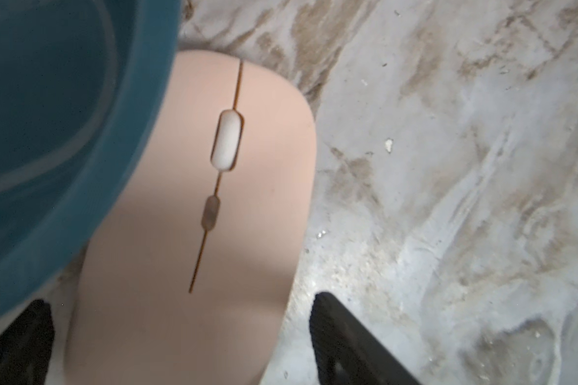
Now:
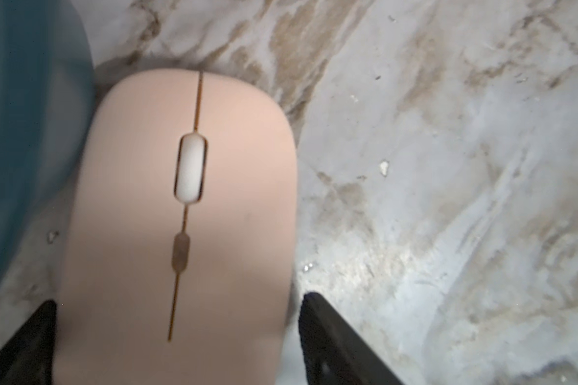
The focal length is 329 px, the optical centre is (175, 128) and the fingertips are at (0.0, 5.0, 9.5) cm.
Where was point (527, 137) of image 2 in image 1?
[509, 121]
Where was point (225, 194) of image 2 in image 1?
[255, 165]
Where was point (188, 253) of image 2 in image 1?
[217, 214]
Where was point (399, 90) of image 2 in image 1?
[402, 76]
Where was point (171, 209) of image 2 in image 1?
[206, 174]
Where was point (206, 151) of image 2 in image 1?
[242, 127]
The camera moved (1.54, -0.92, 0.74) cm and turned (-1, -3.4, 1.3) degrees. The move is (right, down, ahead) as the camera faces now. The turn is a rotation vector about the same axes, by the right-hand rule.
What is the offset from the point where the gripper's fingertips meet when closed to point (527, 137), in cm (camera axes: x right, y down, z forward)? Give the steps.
In image 1: (509, 121)
Lens distortion: small
With the camera's turn undone = (509, 121) rotated by (1, 3.4, -1.3) degrees = (551, 106)
Disparity in y = 106 - 137 = -31 px
Pixels from centre = 106 - 128 = -22 px
Depth = (focal length · move down - pixels from centre · move ahead) / disparity = (329 · (-0.92) - (-22) · 0.74) / (-31) = (-302.68 - (-16.28)) / (-31) = -286.4 / (-31) = 9.2 cm
Right of the camera = (x - centre x) · depth / focal length = (527 - 175) · 9.2 / 329 = 9.8 cm
Down from the camera = (y - centre y) · depth / focal length = (137 - 128) · 9.2 / 329 = 0.3 cm
From the fingertips = (right, down, depth) - fingertips = (9.8, 0.3, 9.2) - (0.0, 5.0, 9.5) = (9.8, -4.7, -0.3) cm
If I closed now, would that point be between the fingertips? no
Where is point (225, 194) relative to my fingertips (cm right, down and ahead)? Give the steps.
In image 1: (255, 165)
Lens distortion: small
With the camera's turn undone = (255, 165) rotated by (1, 3.4, -1.3) degrees = (277, 158)
Disparity in x = 277 - 225 = 52 px
Pixels from centre = 277 - 175 = 102 px
Depth = (focal length · move right - pixels from centre · move ahead) / disparity = (329 · 1.54 - 102 · 0.74) / 52 = (506.66 - 75.48) / 52 = 431.18 / 52 = 8.3 cm
Right of the camera = (x - centre x) · depth / focal length = (225 - 175) · 8.3 / 329 = 1.3 cm
Down from the camera = (y - centre y) · depth / focal length = (194 - 128) · 8.3 / 329 = 1.7 cm
From the fingertips = (right, down, depth) - fingertips = (1.3, 1.7, 8.3) - (0.0, 5.0, 9.5) = (1.3, -3.3, -1.2) cm
If I closed now, would that point be between the fingertips? no
